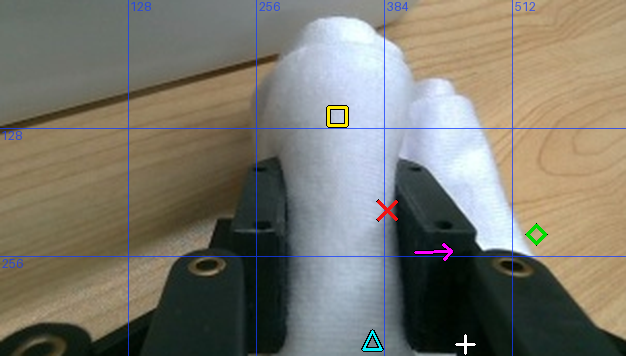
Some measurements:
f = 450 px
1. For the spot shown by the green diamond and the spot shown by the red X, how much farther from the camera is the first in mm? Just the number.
165
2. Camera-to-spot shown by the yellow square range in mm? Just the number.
98
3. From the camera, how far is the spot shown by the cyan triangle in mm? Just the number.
81
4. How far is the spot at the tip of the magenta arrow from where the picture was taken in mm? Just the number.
77
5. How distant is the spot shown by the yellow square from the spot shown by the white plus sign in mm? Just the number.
51
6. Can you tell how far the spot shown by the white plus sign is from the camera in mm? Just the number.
75
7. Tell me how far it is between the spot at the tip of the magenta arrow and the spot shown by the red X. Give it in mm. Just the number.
18
